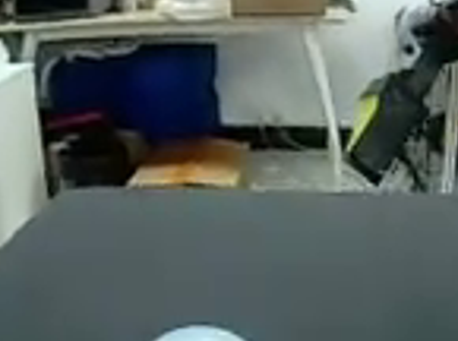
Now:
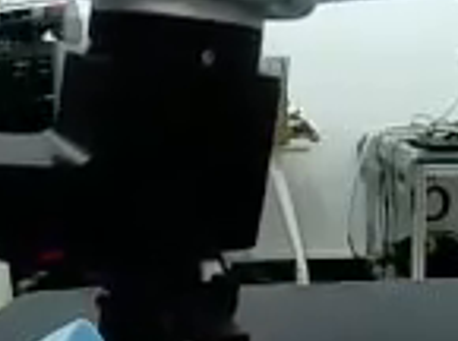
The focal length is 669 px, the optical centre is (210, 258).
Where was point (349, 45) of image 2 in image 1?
out of view
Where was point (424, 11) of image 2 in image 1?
out of view
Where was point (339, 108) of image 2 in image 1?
out of view
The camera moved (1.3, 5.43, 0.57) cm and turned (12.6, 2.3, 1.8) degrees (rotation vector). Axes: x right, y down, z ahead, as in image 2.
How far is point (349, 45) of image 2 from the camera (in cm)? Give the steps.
In image 1: out of view, so can't triangulate
Estimated depth ≈ 290.6 cm
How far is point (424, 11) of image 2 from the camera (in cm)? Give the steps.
In image 1: out of view, so can't triangulate
Estimated depth ≈ 282.3 cm
